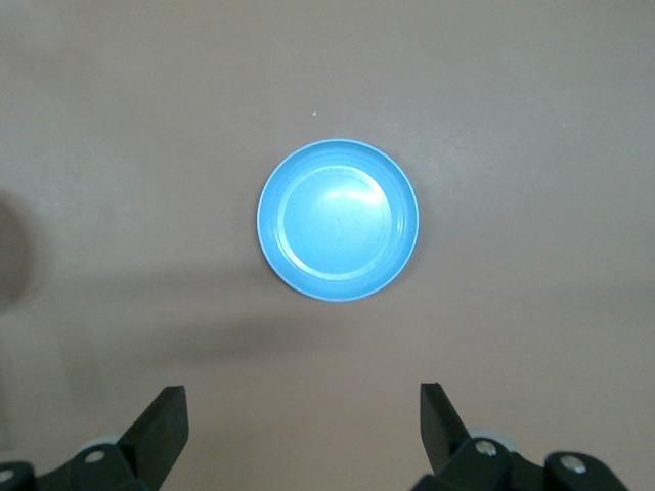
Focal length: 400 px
Before approaching the plate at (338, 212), how far must I move horizontally and vertically to be lined up? I need it in metres. No need to be exact. Tell me briefly. Roughly 0.02 metres to the right and 0.06 metres up.
From the fingertips, how far forward (along the gripper axis) is the plate? I need it in metres. No need to be exact. Tell me briefly. Estimated 0.34 metres.
